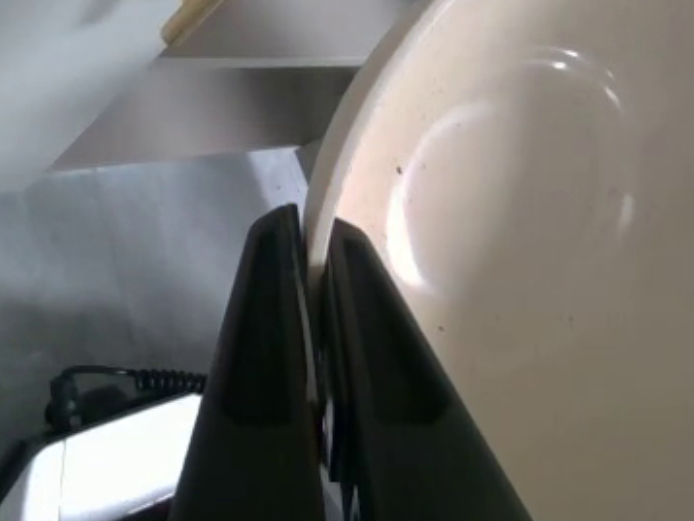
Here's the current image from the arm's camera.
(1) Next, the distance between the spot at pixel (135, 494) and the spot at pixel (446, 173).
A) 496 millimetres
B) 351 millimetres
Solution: A) 496 millimetres
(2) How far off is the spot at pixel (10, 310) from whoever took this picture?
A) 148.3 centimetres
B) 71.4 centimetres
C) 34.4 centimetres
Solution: B) 71.4 centimetres
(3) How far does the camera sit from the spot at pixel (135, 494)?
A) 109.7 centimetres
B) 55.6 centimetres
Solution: B) 55.6 centimetres
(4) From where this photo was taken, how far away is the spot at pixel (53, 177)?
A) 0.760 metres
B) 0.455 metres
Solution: A) 0.760 metres
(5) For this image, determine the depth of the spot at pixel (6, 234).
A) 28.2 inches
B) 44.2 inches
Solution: A) 28.2 inches
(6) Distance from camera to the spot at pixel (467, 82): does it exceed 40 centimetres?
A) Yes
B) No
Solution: B) No
